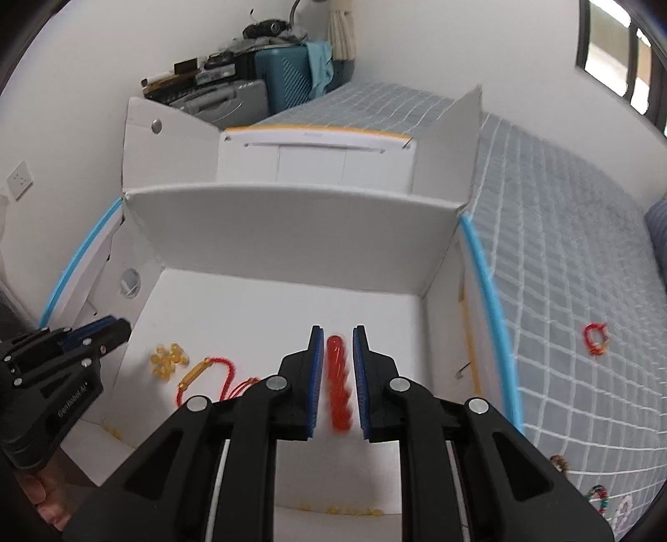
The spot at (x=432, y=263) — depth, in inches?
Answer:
Roughly 9.1in
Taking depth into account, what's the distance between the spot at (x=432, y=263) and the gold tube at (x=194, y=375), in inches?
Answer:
Roughly 9.8in
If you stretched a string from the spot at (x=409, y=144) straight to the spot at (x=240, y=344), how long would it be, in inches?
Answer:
Roughly 15.0in
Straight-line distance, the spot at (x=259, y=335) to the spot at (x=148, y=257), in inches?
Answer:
Roughly 6.8in
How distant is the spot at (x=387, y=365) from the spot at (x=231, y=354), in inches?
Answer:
Roughly 7.2in
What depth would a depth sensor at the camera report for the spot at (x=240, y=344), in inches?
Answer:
Roughly 8.9in
